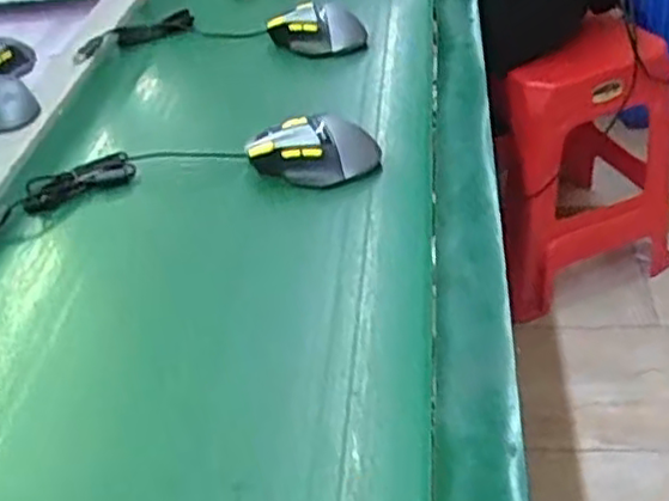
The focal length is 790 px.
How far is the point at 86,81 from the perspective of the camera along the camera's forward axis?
911 millimetres

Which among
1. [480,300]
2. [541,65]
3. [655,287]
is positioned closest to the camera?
[480,300]

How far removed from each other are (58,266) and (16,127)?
254 millimetres

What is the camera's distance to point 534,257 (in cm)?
149.6

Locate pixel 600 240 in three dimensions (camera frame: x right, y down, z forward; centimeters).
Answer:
(51.8, -1.8, 154.4)

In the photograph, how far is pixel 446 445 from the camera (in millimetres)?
459

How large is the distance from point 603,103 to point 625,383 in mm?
496

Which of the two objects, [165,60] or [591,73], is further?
[591,73]

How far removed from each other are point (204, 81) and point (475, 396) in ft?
1.98

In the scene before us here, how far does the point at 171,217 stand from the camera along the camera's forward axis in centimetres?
69.1

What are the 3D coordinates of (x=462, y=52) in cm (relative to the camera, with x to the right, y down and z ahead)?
(13.4, -20.8, 83.8)

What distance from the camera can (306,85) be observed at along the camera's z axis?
3.057 ft

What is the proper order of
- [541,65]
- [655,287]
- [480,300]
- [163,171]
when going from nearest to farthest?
[480,300], [163,171], [541,65], [655,287]

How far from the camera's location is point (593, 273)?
1581 millimetres

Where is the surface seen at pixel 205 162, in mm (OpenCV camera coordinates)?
(-115, -79, 709)

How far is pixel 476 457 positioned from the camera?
1.477ft

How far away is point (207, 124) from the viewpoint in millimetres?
986

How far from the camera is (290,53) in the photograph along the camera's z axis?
91.5 cm

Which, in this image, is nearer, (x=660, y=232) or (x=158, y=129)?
(x=158, y=129)

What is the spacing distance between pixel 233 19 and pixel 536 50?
0.65 metres

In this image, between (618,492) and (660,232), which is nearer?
(618,492)

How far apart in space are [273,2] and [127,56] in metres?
0.19

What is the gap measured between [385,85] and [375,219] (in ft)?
0.77
